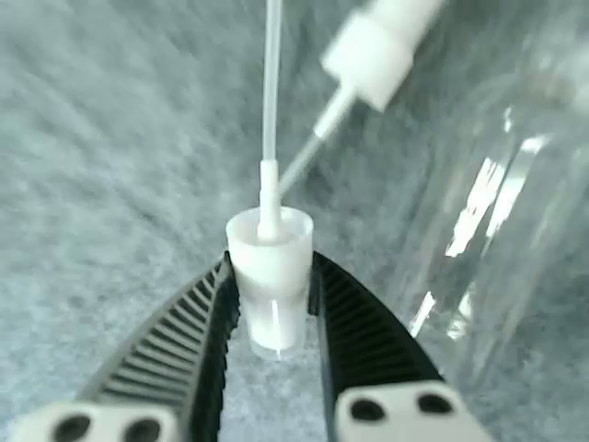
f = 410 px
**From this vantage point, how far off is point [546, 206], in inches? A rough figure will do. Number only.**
6

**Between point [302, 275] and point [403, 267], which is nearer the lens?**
point [302, 275]

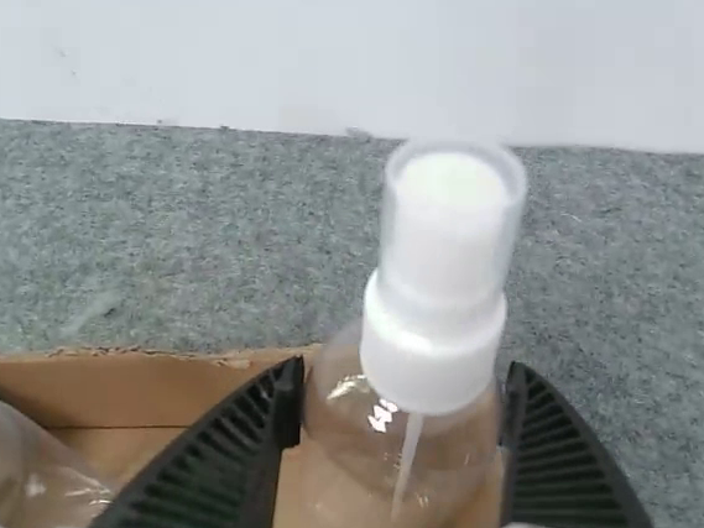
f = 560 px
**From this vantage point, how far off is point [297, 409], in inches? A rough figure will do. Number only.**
5

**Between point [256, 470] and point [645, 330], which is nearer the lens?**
point [256, 470]

